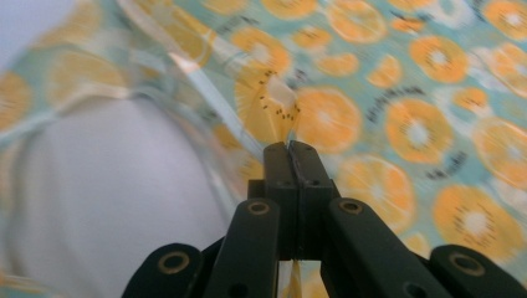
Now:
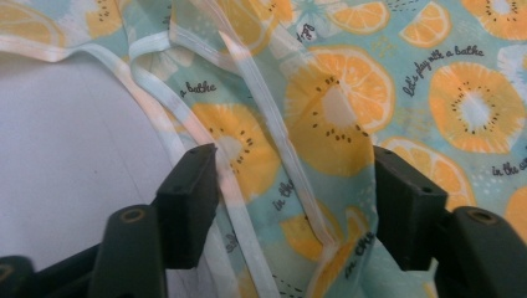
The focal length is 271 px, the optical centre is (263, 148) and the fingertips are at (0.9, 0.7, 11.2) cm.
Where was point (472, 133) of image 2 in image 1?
[415, 149]
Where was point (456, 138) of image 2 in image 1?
[404, 153]
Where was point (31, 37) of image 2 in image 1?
[106, 82]
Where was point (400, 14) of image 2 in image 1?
[366, 63]
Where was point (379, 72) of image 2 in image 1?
[350, 105]
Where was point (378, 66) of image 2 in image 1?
[350, 101]
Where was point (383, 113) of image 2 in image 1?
[352, 135]
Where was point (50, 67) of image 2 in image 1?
[121, 102]
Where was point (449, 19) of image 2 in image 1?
[400, 67]
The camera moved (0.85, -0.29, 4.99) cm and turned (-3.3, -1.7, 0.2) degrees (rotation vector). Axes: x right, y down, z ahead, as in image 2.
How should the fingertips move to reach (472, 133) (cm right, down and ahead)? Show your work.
In image 1: (415, 149)
Lens distortion: small
Corrected for the turn = (415, 149) rotated by (3.3, 1.7, -0.2) degrees = (426, 133)
Shift in x = 426 − 472 = -46 px
Pixels from centre = 426 − 263 = 163 px
Depth = (focal length × move right − pixels from centre × move ahead) / shift = (271 × 0.85 − 163 × 4.99) / (-46) = (230.35 − 813.37) / (-46) = -583.02 / (-46) = 12.7 cm
Right of the camera = (x − centre x) × depth / focal length = (472 − 263) × 12.7 / 271 = 9.8 cm
Down from the camera = (y − centre y) × depth / focal length = (133 − 148) × 12.7 / 271 = -0.7 cm
Offset = (right, down, depth) − fingertips = (9.8, -0.7, 12.7) − (0.9, 0.7, 11.2) = (8.9, -1.4, 1.5) cm
Between the fingers? no
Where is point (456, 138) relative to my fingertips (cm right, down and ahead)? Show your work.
In image 1: (404, 153)
Lens distortion: small
Corrected for the turn = (404, 153) rotated by (3.3, 1.7, -0.2) degrees = (414, 137)
Shift in x = 414 − 456 = -42 px
Pixels from centre = 414 − 263 = 151 px
Depth = (focal length × move right − pixels from centre × move ahead) / shift = (271 × 0.85 − 151 × 4.99) / (-42) = (230.35 − 753.49) / (-42) = -523.14 / (-42) = 12.5 cm
Right of the camera = (x − centre x) × depth / focal length = (456 − 263) × 12.5 / 271 = 8.9 cm
Down from the camera = (y − centre y) × depth / focal length = (138 − 148) × 12.5 / 271 = -0.5 cm
Offset = (right, down, depth) − fingertips = (8.9, -0.5, 12.5) − (0.9, 0.7, 11.2) = (8.0, -1.2, 1.3) cm
Between the fingers? no
